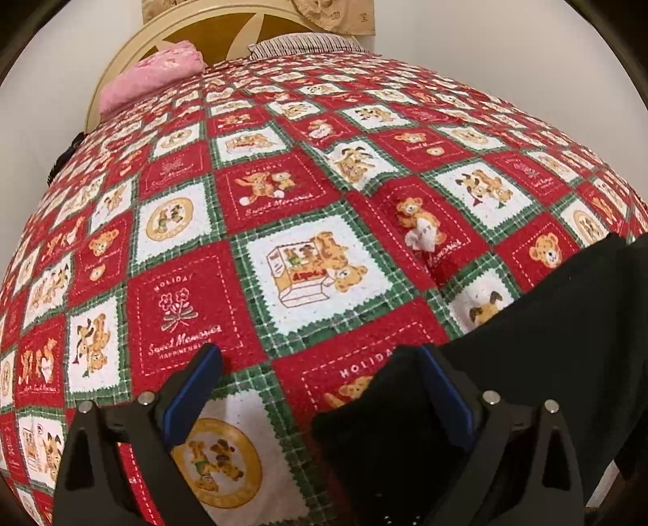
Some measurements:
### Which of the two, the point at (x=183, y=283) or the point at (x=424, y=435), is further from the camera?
The point at (x=183, y=283)

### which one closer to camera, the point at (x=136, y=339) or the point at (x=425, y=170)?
The point at (x=136, y=339)

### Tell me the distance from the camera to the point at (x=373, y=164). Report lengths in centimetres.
20.5 centimetres

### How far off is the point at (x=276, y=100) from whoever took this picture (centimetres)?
34.8 centimetres

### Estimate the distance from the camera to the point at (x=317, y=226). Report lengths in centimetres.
17.2 centimetres

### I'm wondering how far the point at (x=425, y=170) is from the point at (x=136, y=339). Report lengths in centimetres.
26.8 centimetres

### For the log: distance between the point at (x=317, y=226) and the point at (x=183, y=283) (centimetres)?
10.1 centimetres

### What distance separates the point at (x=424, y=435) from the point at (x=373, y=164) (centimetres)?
20.9 centimetres

